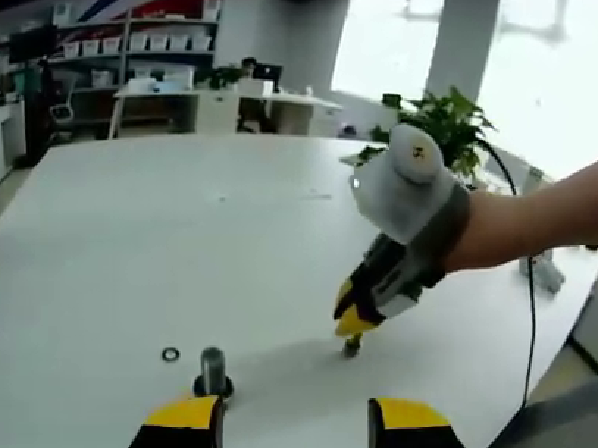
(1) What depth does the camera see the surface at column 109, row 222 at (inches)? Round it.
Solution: 19 inches
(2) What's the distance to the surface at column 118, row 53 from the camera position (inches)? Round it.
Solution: 154 inches
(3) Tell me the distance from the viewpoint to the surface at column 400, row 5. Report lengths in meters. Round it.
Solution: 3.02 meters
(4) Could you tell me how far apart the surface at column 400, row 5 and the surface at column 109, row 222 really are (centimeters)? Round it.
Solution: 406 centimeters
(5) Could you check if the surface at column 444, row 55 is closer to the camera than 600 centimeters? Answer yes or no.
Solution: Yes
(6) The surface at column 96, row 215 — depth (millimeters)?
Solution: 486 millimeters
